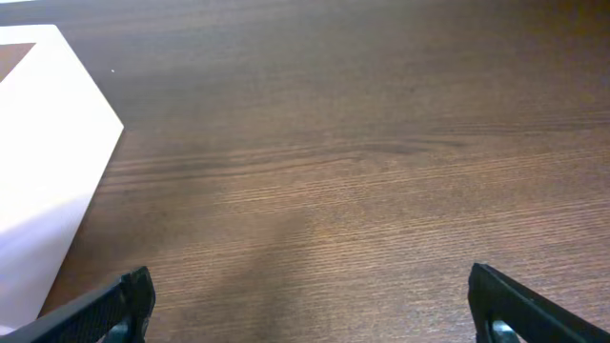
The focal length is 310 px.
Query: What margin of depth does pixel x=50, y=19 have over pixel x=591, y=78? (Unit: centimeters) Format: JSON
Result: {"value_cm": 13.5}
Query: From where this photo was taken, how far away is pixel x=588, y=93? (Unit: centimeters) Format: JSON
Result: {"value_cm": 31.3}
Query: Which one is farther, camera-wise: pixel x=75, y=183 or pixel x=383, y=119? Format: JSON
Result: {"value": "pixel x=383, y=119"}
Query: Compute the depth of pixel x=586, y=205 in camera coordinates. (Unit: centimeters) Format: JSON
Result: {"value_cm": 23.6}
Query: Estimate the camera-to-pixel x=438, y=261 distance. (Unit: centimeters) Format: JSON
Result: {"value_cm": 21.4}
